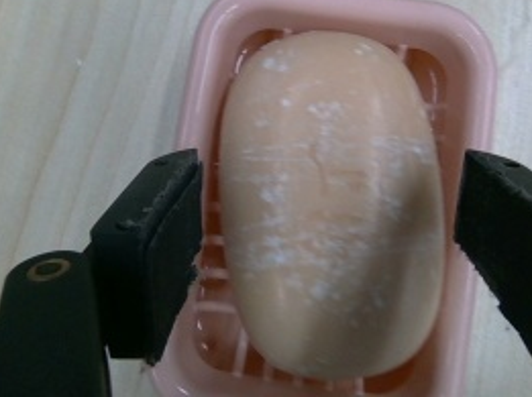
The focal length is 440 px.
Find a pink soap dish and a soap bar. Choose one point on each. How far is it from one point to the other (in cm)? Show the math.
Pink soap dish: at (210, 365), depth ≈ 12.6 cm
Soap bar: at (331, 212), depth ≈ 10.6 cm
Gap across the image ≈ 5.7 cm
Depth gap = 12.6 - 10.6 = 2.0 cm
Total distance = √(gap across the image² + depth gap²) = √(5.7² + 2.0²) = 6.0 cm
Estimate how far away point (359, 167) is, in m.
0.11
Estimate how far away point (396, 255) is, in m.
0.11
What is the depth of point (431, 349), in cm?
11.7
